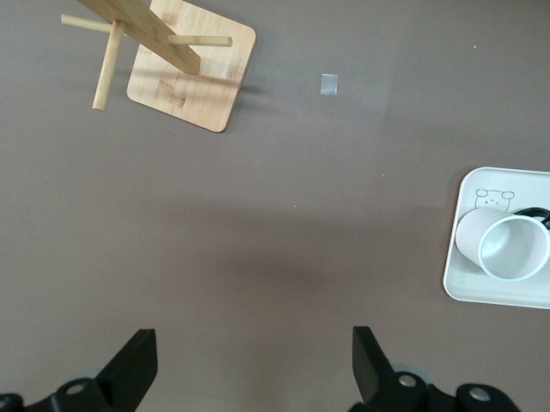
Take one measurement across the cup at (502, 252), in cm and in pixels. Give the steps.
Actual span ≈ 9.7 cm
Endpoints: (502, 211), (502, 280)
Span in pixels = 280 - 211 = 69 px
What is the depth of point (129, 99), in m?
0.52
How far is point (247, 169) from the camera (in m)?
0.53
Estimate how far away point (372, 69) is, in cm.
49.3
